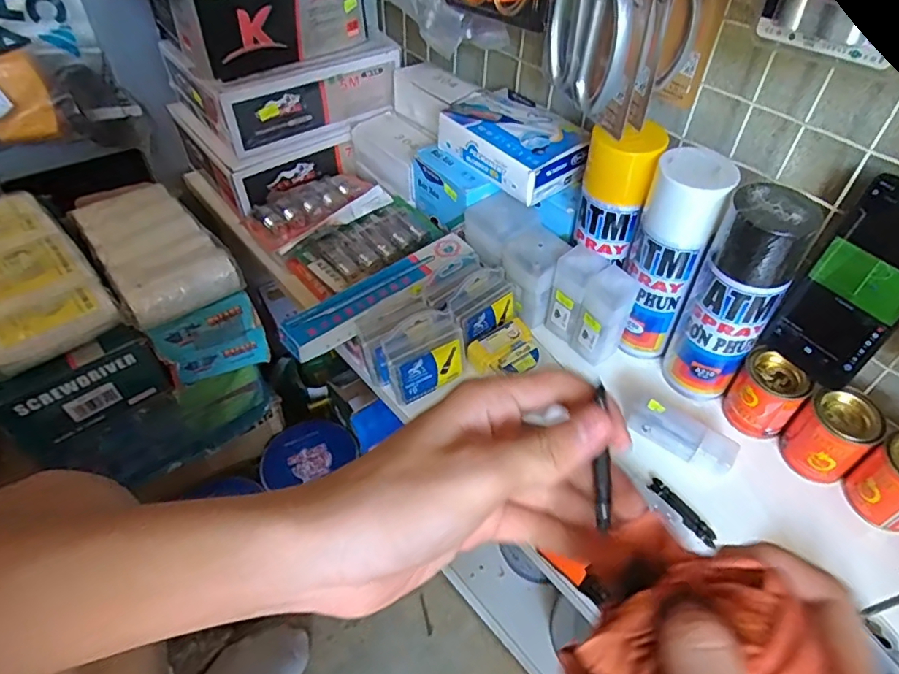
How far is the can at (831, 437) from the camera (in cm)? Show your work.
Opposite edges: (793, 472), (867, 398)
Actual size ≈ 8.7 cm
Size in the image = √((867 − 793)² + (472 − 398)²) = 105 px
Focal length ≈ 550 px
Distance from the camera = focal length × actual size / size in the image = 550 × 8.7 / 105 = 45.6 cm
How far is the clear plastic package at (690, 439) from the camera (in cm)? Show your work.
Opposite edges: (633, 407), (732, 467)
Actual size ≈ 9.9 cm
Size in the image = √((732 − 633)² + (467 − 407)²) = 116 px
Distance from the camera = focal length × actual size / size in the image = 550 × 9.9 / 116 = 46.9 cm
